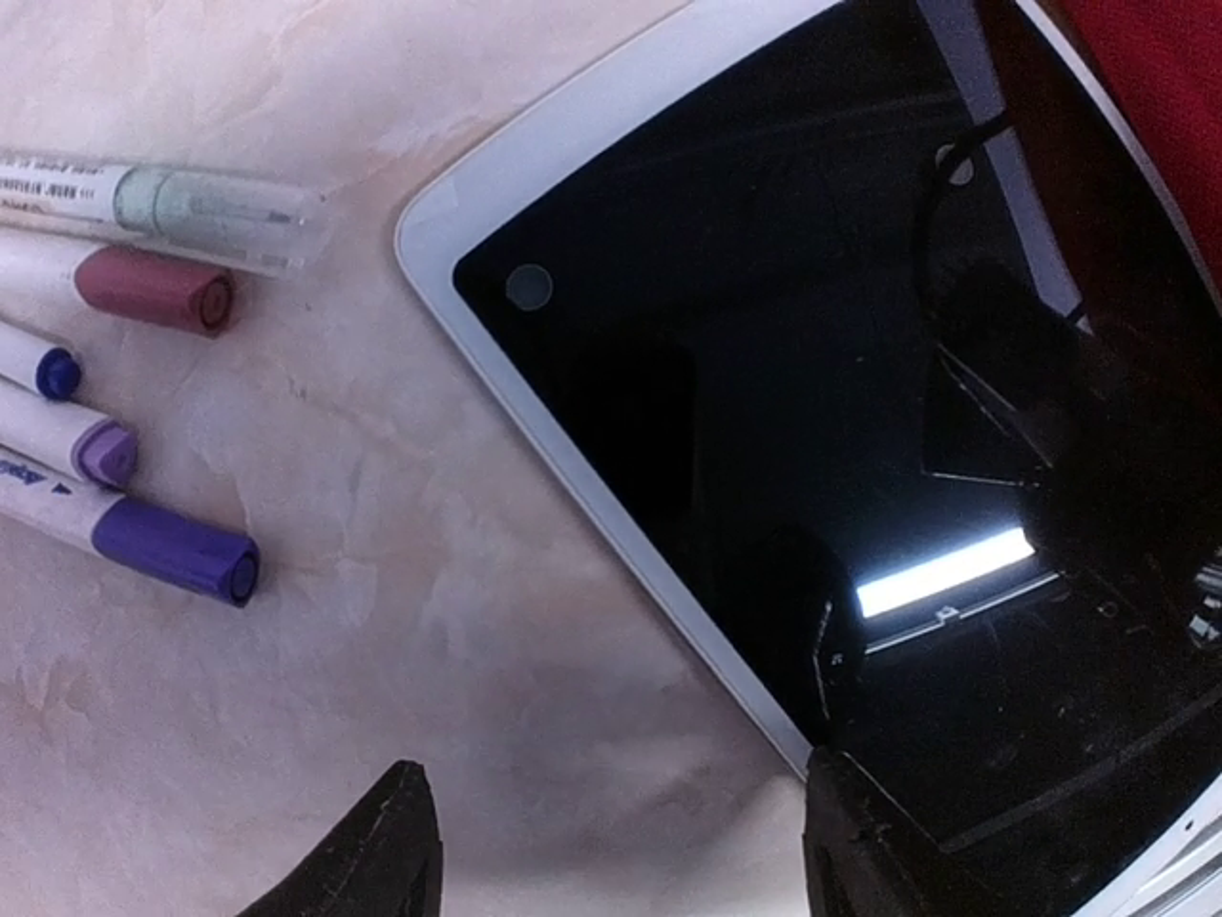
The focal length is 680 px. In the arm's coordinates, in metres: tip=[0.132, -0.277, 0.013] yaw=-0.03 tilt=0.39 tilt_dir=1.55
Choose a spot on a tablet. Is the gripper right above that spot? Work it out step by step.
Tablet: at (833, 291)
Going straight down, the gripper lands at: (621, 765)
Offset right in the picture ≈ 0.034 m
Offset up in the picture ≈ 0.075 m
Picture right, in the arm's axes = (cos(yaw), sin(yaw)) = (cos(-0.03), sin(-0.03)) = (1.000, -0.030)
Picture up, in the arm's axes = (-sin(yaw), cos(yaw)) = (0.030, 1.000)
Move = offset right × picture right + offset up × picture up = 0.034 × (1.000, -0.030) + 0.075 × (0.030, 1.000) = (0.036, 0.074) m
Target = tip + move = (0.132, -0.277) + (0.036, 0.074) = (0.168, -0.203) m
Distance to move = √(0.036² + 0.074²) = 0.082 m
Lined up (within 0.02 m)? 0.082 ≥ 0.02, so no
